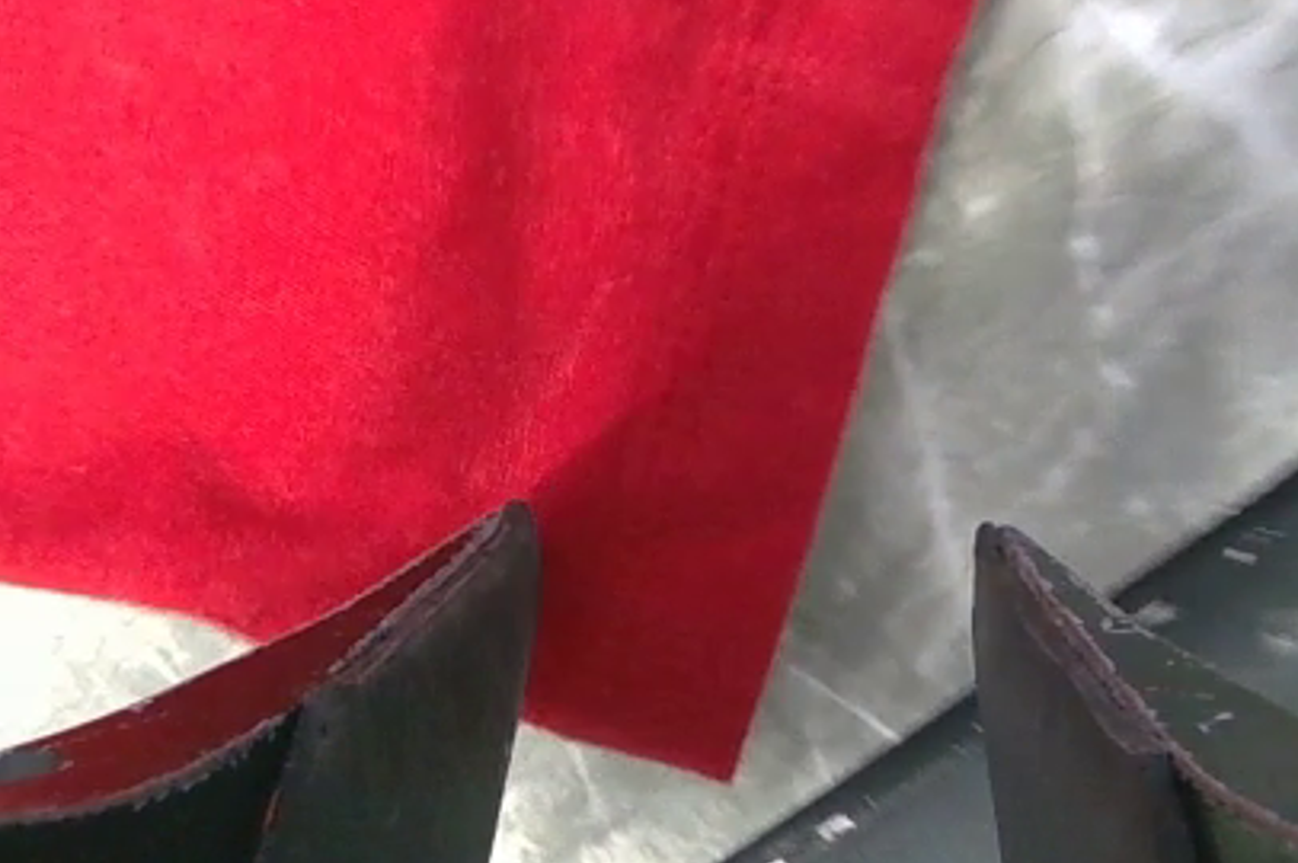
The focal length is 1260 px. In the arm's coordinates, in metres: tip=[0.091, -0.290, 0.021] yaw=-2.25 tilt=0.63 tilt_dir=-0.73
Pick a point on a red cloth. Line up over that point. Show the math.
Red cloth: pixel (369, 62)
Spot straight below the gripper: (752, 518)
Error right in the picture ~ -0.044 m
Error up in the picture ~ 0.056 m
Picture right, in the arm's axes = (cos(yaw), sin(yaw)) = (cos(-2.25), sin(-2.25)) = (-0.628, -0.778)
Picture up, in the arm's axes = (-sin(yaw), cos(yaw)) = (0.778, -0.628)
Move = error right * picture right + error up * picture up = -0.044 * (-0.628, -0.778) + 0.056 * (0.778, -0.628) = (0.071, -0.001) m
Goal = tip + move = (0.091, -0.290) + (0.071, -0.001) = (0.162, -0.291) m
Distance to move = sqrt(0.071**2 + (-0.001)**2) = 0.071 m
Already lined up (within 0.02 m)? 0.071 >= 0.02, so no
